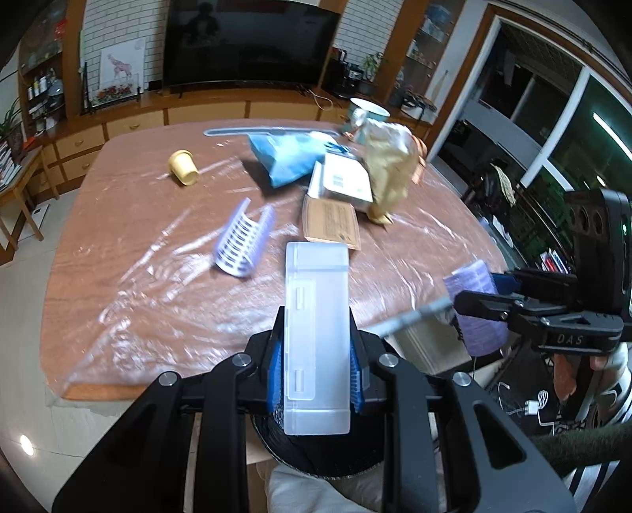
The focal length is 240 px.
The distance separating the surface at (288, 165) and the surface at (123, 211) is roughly 0.22 m.
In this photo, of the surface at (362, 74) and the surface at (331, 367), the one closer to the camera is the surface at (331, 367).
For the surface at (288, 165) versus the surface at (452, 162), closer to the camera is the surface at (288, 165).
